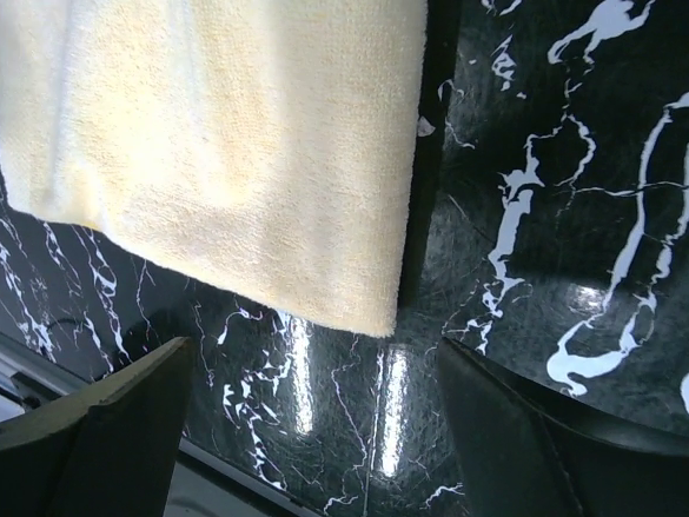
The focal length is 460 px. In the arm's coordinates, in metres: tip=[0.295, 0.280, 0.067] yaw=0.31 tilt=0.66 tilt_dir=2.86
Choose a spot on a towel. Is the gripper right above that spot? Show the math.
Towel: at (232, 138)
Spot straight below the gripper: (363, 300)
Error right in the image ~ -0.056 m
Error up in the image ~ 0.054 m
Image right, in the arm's axes = (cos(yaw), sin(yaw)) = (cos(0.31), sin(0.31)) = (0.952, 0.305)
Image up, in the arm's axes = (-sin(yaw), cos(yaw)) = (-0.305, 0.952)
Move = error right * image right + error up * image up = -0.056 * (0.952, 0.305) + 0.054 * (-0.305, 0.952) = (-0.070, 0.034) m
New position = tip + move = (0.295, 0.280) + (-0.070, 0.034) = (0.225, 0.314) m
Distance to move = sqrt((-0.070)**2 + 0.034**2) = 0.078 m
Lined up (within 0.02 m)? 0.078 >= 0.02, so no
